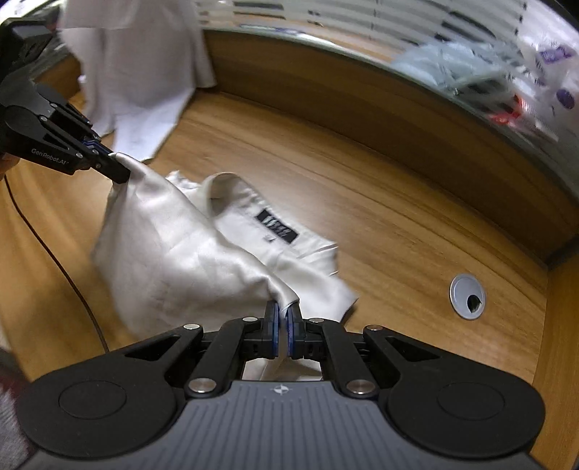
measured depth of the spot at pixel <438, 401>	5 centimeters
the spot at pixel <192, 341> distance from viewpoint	8 centimeters
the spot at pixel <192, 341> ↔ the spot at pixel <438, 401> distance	7 centimeters
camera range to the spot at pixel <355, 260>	30 centimeters
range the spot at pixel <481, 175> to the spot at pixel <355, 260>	21 centimeters
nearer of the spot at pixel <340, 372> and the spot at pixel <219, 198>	the spot at pixel <340, 372>
